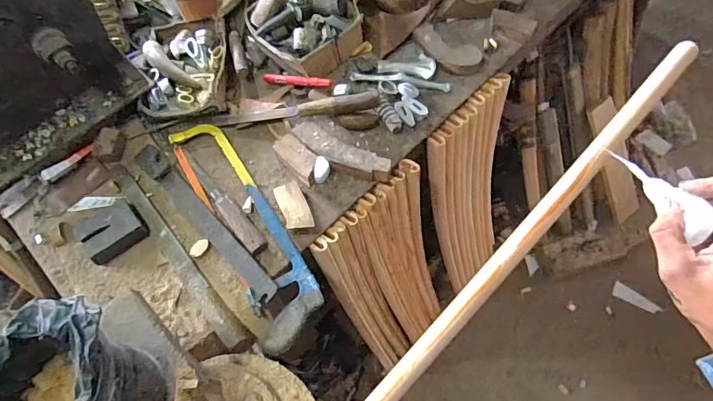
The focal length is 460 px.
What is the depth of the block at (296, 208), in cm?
73.6
